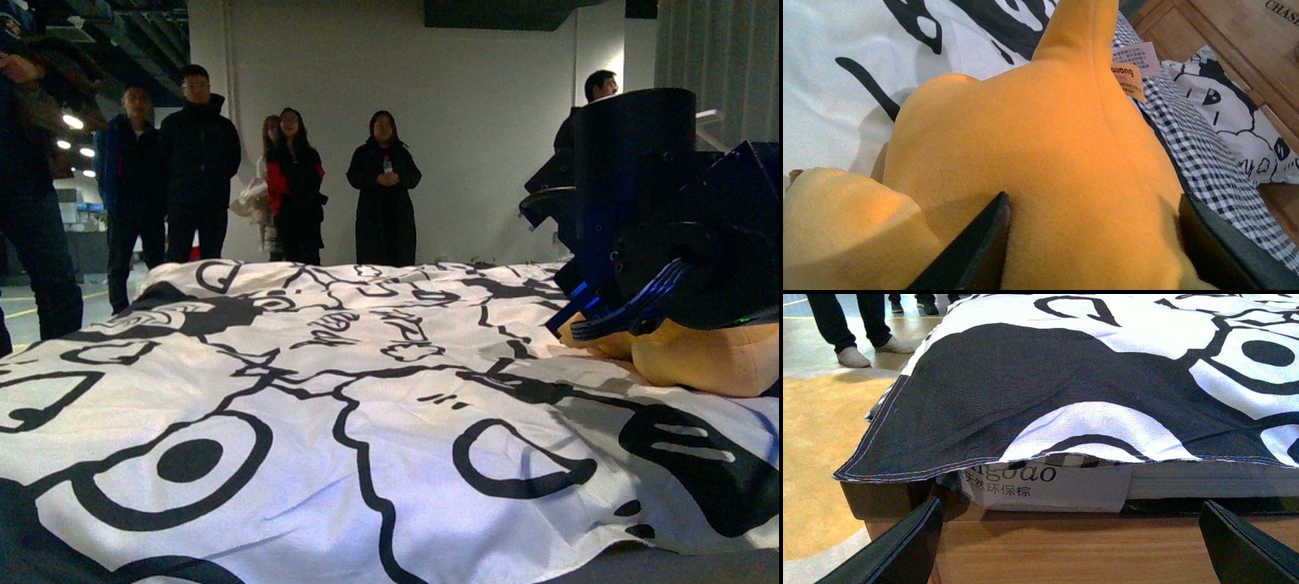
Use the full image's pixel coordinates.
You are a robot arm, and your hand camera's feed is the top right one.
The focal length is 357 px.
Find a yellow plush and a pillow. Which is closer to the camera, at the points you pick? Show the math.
Yellow plush: pixel (1045, 130), depth ≈ 11.3 cm
Pillow: pixel (1233, 117), depth ≈ 130.8 cm
Compare the depths: 11.3 < 130.8
Closer: yellow plush
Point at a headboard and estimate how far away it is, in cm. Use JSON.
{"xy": [1277, 43], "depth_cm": 144.4}
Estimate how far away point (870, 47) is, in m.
0.218
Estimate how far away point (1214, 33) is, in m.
1.625
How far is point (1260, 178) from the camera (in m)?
1.248
